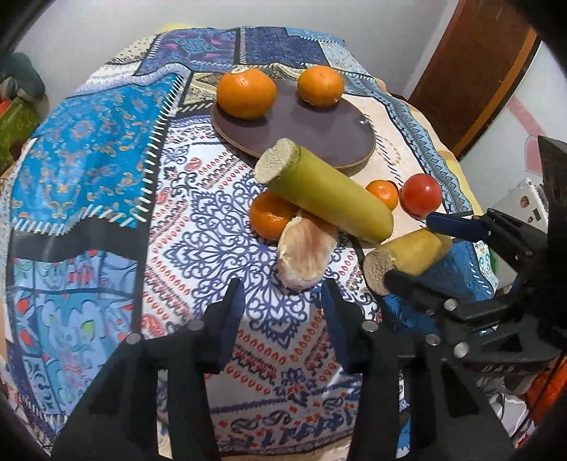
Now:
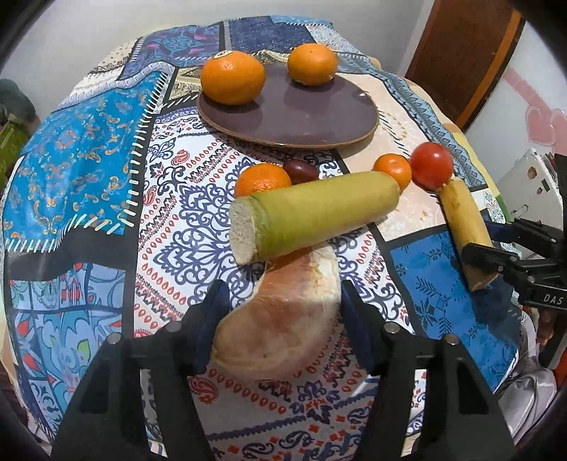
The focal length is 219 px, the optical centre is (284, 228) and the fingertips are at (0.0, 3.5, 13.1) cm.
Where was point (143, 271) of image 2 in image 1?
[153, 263]
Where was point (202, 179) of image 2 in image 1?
[212, 186]
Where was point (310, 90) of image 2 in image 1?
[316, 111]
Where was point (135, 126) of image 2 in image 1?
[151, 127]
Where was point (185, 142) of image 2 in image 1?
[198, 150]
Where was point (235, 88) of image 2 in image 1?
[248, 105]
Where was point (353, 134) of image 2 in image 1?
[350, 159]
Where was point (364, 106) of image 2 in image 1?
[363, 132]
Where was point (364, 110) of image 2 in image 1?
[363, 136]
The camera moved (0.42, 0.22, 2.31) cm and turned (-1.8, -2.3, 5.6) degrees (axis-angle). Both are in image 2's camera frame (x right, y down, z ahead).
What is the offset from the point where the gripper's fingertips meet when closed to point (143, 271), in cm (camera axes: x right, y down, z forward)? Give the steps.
In image 1: (153, 263)
Lens distortion: too large to triangulate
Estimated depth ≈ 11.6 cm
Right of the camera ≈ -9.0 cm
Down from the camera ≈ 2.7 cm
From the fingertips = (right, down, depth) - fingertips = (-9.0, 2.7, 11.6) - (0.0, 3.5, 13.1) = (-9.0, -0.8, -1.5) cm
Would closing now pinch that exact spot? no
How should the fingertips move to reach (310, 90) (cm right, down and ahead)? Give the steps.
In image 1: (316, 111)
Lens distortion: too large to triangulate
Estimated depth ≈ 23.2 cm
Right of the camera ≈ 3.2 cm
Down from the camera ≈ -17.2 cm
From the fingertips = (right, down, depth) - fingertips = (3.2, -17.2, 23.2) - (0.0, 3.5, 13.1) = (3.2, -20.7, 10.1) cm
Would closing now pinch that exact spot? no
